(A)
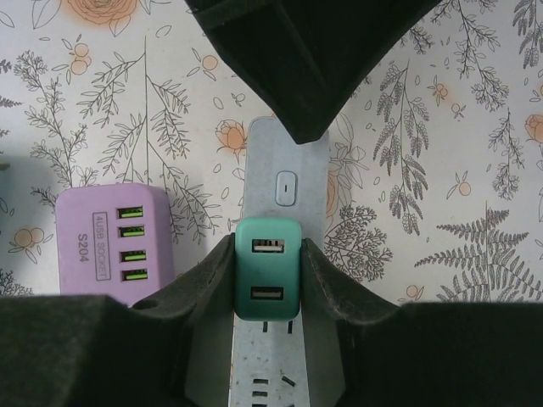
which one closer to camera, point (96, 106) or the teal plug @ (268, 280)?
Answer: teal plug @ (268, 280)
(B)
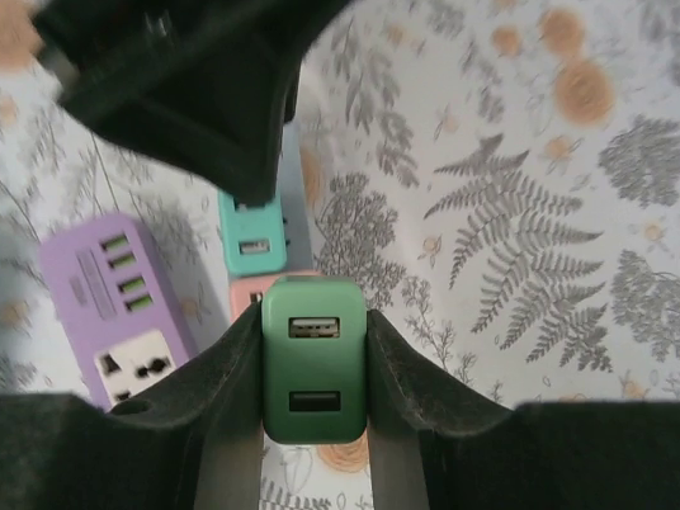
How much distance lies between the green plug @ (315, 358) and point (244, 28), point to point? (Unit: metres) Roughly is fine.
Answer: 0.08
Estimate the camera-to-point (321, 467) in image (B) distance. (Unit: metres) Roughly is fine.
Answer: 0.27
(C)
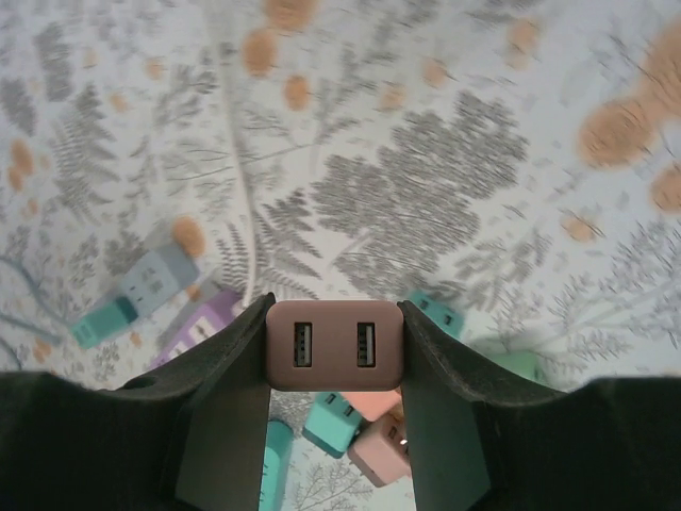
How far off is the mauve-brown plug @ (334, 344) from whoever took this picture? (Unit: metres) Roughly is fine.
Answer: 0.11
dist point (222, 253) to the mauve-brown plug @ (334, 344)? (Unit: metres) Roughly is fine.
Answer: 0.27
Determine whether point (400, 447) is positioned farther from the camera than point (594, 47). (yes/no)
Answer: yes
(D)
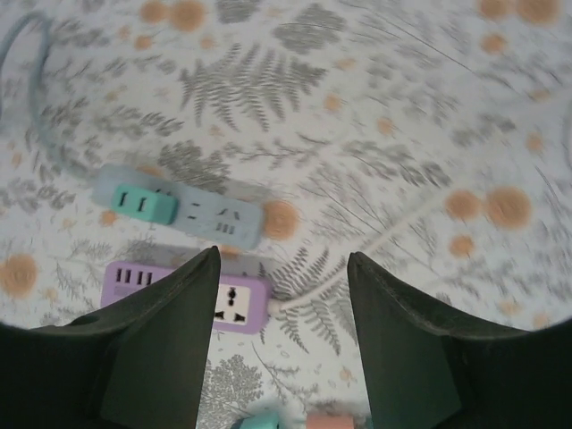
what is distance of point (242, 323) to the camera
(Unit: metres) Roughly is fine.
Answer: 0.31
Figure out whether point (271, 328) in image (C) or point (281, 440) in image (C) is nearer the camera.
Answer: point (271, 328) in image (C)
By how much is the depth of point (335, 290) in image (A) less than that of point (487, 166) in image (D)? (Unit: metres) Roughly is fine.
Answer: 0.25
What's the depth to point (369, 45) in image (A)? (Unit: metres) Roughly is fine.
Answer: 0.11
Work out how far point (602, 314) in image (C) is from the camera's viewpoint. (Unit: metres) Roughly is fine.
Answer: 0.24
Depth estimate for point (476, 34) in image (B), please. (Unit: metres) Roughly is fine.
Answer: 0.31
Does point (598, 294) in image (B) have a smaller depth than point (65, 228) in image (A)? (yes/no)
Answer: no
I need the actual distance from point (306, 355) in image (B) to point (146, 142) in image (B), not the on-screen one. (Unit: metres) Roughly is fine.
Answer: 0.09
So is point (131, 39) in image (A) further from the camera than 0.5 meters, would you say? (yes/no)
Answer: no
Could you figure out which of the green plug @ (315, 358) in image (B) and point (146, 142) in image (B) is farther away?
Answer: point (146, 142) in image (B)
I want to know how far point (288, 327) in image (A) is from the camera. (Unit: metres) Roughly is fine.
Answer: 0.17
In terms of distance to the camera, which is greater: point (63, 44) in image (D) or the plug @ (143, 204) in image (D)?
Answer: point (63, 44) in image (D)
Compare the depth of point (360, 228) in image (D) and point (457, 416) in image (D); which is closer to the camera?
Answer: point (457, 416) in image (D)
